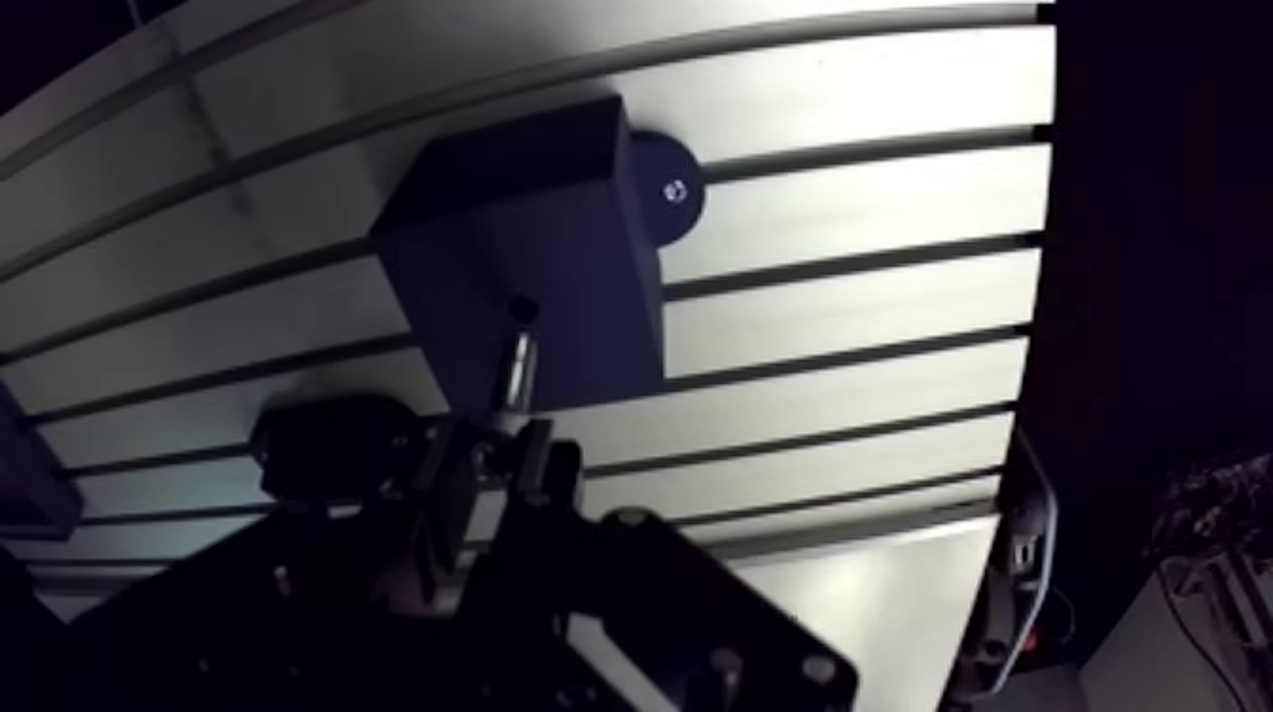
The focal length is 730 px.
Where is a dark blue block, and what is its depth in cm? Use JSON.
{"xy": [510, 224], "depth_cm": 19.9}
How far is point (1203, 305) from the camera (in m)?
1.388
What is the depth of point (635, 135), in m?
0.249
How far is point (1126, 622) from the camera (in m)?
2.125
